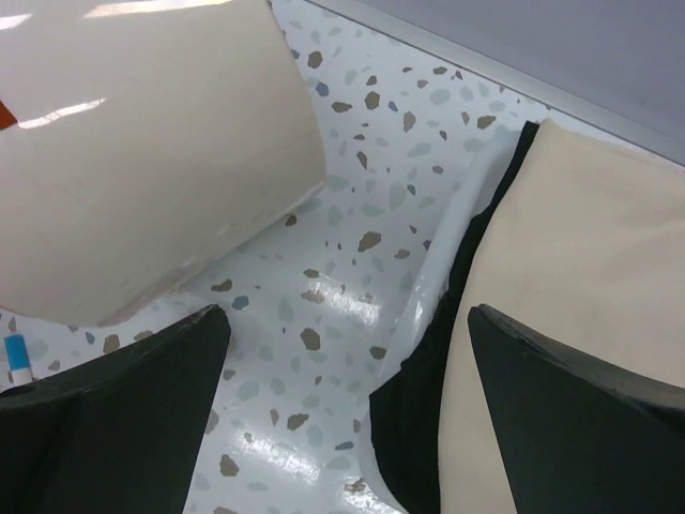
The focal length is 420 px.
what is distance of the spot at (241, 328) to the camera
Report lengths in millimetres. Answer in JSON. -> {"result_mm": 374}
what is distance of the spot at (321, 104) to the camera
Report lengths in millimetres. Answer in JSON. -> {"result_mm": 406}
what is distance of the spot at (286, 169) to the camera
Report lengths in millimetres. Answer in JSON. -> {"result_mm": 250}
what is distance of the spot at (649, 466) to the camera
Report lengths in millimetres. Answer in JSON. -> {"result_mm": 61}
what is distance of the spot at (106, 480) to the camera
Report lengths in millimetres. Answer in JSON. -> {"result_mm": 77}
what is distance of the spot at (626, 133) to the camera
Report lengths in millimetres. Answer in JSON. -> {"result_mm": 414}
